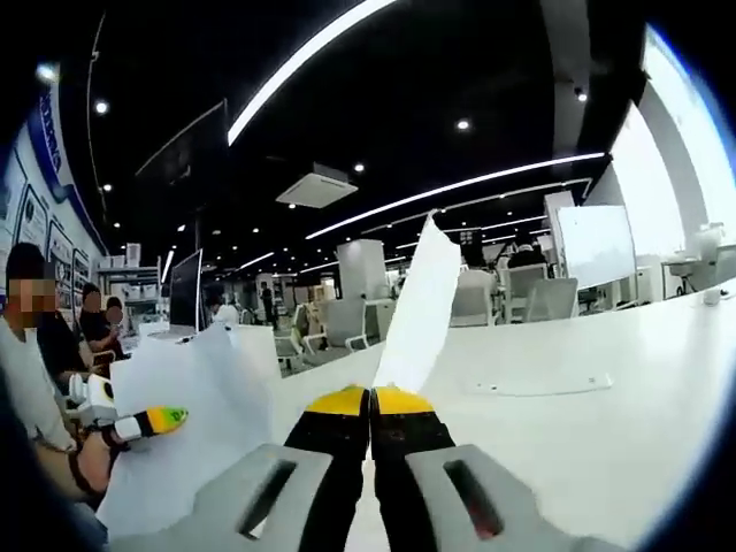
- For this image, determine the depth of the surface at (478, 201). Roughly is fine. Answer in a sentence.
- The camera is separated from the surface at (478, 201) by 492 centimetres.
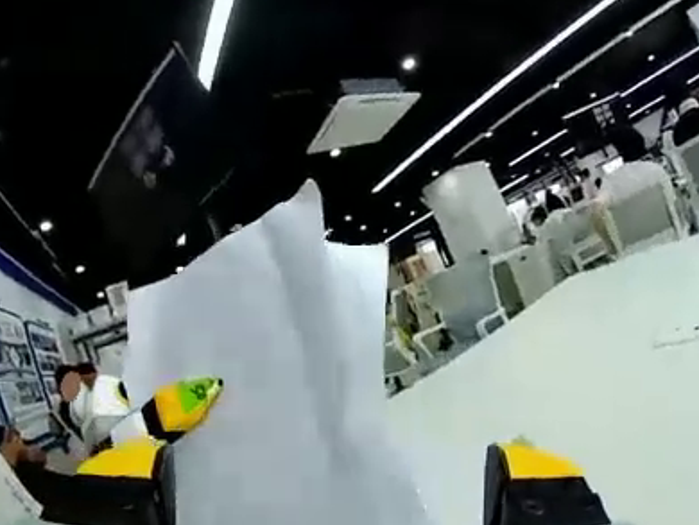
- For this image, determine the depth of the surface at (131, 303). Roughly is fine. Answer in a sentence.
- The camera is separated from the surface at (131, 303) by 27 centimetres.
